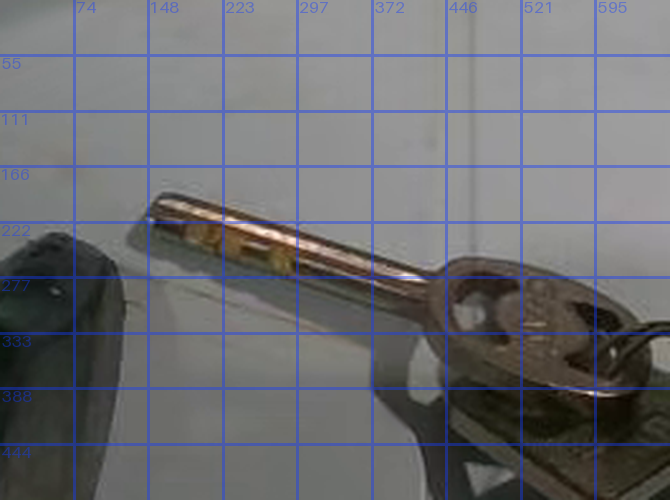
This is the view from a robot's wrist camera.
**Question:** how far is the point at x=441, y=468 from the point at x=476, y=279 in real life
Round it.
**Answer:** I get 2 centimetres.

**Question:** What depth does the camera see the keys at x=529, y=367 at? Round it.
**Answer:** About 11 centimetres.

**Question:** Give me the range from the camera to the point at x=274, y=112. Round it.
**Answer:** Maybe 13 centimetres.

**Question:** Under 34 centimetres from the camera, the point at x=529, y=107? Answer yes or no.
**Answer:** Yes.

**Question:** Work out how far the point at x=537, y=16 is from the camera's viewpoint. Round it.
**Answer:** It's about 15 centimetres away.

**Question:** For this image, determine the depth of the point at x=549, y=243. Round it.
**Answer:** 13 centimetres or so.

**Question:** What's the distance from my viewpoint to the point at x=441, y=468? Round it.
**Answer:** Approximately 11 centimetres.

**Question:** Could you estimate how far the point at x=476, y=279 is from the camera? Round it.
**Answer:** The point at x=476, y=279 sits about 12 centimetres away.

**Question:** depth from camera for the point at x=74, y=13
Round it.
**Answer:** I'd say 13 centimetres.

